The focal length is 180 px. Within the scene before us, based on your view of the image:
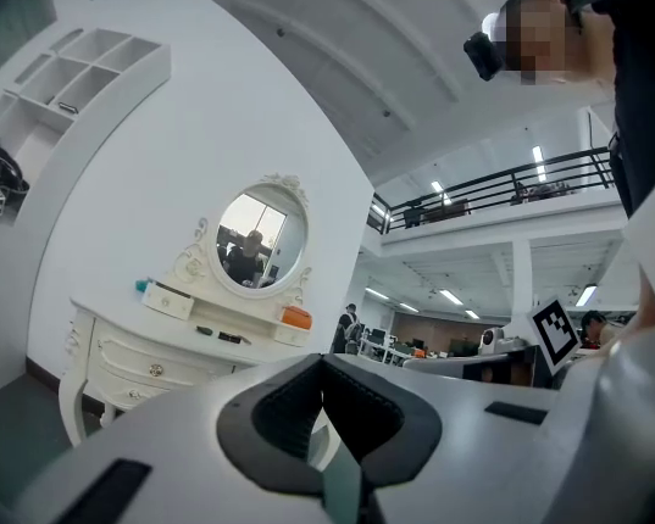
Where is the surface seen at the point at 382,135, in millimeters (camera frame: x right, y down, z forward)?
(1401, -3178, 4045)

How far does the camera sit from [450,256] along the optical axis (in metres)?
2.857

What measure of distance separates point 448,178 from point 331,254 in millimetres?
4382

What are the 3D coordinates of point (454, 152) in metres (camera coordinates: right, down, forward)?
(2.795, -2.397, 3.277)

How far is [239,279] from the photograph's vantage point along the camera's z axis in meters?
0.844

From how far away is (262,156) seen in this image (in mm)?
929

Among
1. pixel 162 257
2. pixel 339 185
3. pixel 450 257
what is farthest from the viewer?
pixel 450 257

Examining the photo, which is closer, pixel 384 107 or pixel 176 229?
pixel 176 229

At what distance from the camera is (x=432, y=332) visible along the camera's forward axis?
537.6cm

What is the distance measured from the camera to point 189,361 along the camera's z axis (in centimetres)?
37.7

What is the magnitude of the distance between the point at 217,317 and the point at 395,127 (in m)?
5.028

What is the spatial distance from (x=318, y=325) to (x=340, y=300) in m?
0.232

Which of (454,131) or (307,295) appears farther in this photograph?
(454,131)

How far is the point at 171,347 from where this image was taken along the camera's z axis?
354mm

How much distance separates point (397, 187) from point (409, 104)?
6.964ft

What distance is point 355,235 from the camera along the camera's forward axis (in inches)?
51.30

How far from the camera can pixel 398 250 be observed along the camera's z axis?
3.454 m

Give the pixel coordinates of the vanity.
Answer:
(123,349)
